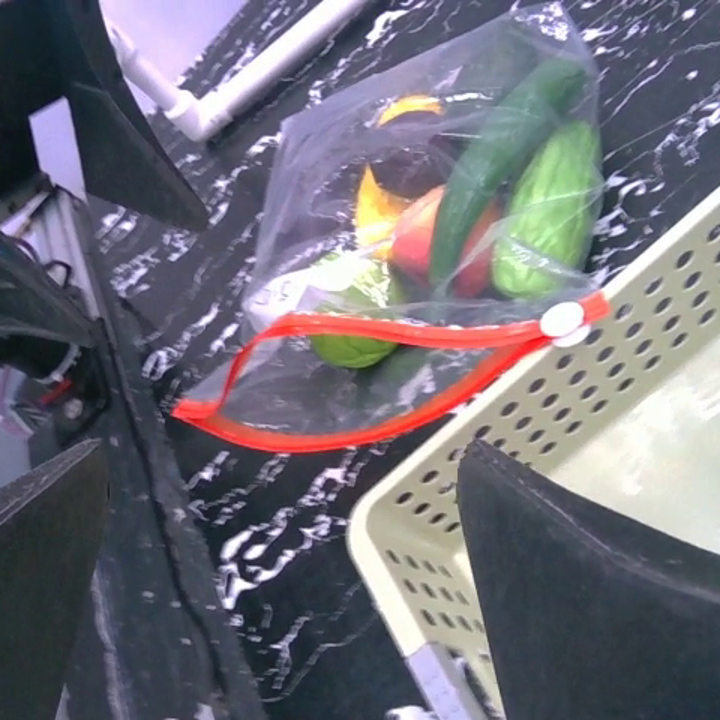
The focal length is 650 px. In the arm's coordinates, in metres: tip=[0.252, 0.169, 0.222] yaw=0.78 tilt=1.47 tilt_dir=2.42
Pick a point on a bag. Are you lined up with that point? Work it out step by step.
Bag: at (419, 281)
Going straight down, the gripper lands at: (555, 611)
Error right in the image ~ -0.016 m
Error up in the image ~ 0.158 m
Image right, in the arm's axes = (cos(yaw), sin(yaw)) = (cos(0.78), sin(0.78)) = (0.711, 0.703)
Image up, in the arm's axes = (-sin(yaw), cos(yaw)) = (-0.703, 0.711)
Move = error right * image right + error up * image up = -0.016 * (0.711, 0.703) + 0.158 * (-0.703, 0.711) = (-0.122, 0.101) m
Target = tip + move = (0.252, 0.169) + (-0.122, 0.101) = (0.130, 0.270) m
Length of the move = sqrt((-0.122)**2 + 0.101**2) = 0.158 m
Lined up (within 0.02 m)? 0.158 >= 0.02, so no
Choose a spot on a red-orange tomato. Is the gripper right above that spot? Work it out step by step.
Red-orange tomato: at (414, 225)
Going straight down, the gripper lands at: (555, 611)
Error right in the image ~ -0.010 m
Error up in the image ~ 0.187 m
Image right, in the arm's axes = (cos(yaw), sin(yaw)) = (cos(0.78), sin(0.78)) = (0.711, 0.703)
Image up, in the arm's axes = (-sin(yaw), cos(yaw)) = (-0.703, 0.711)
Move = error right * image right + error up * image up = -0.010 * (0.711, 0.703) + 0.187 * (-0.703, 0.711) = (-0.139, 0.126) m
Target = tip + move = (0.252, 0.169) + (-0.139, 0.126) = (0.113, 0.295) m
Length of the move = sqrt((-0.139)**2 + 0.126**2) = 0.188 m
Lined up (within 0.02 m)? 0.188 >= 0.02, so no
